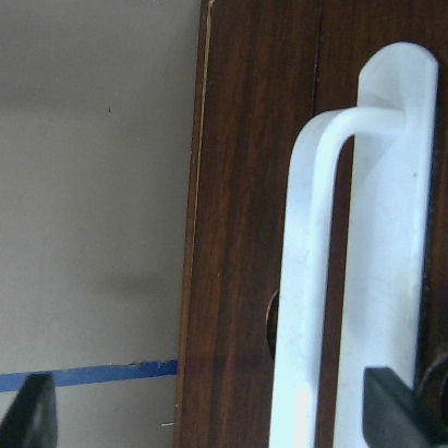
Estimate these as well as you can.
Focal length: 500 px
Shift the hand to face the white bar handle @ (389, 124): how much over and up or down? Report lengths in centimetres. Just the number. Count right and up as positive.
(5.2, 8.1)

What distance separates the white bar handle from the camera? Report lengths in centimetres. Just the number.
14.6

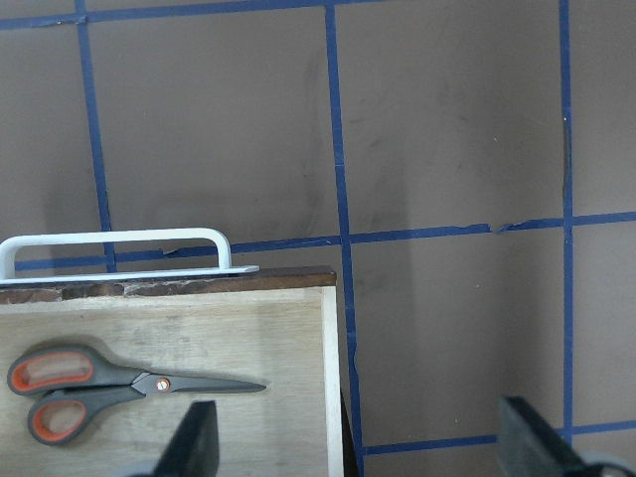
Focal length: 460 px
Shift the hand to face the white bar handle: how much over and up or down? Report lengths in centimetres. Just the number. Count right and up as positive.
(-23.2, 3.7)

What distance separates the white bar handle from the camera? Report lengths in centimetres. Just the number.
32.4

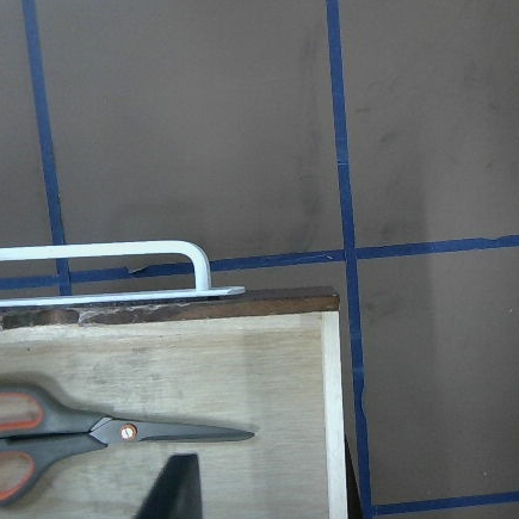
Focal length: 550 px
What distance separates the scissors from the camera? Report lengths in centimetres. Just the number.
35.1

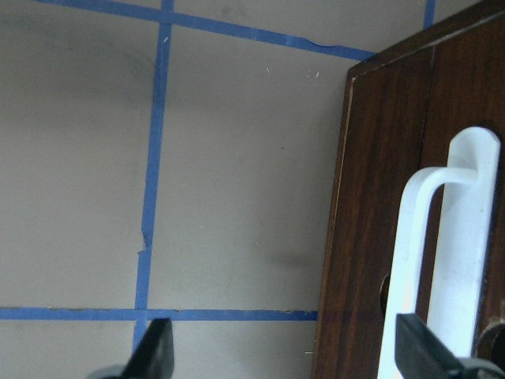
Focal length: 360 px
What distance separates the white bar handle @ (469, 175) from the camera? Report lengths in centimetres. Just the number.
17.0

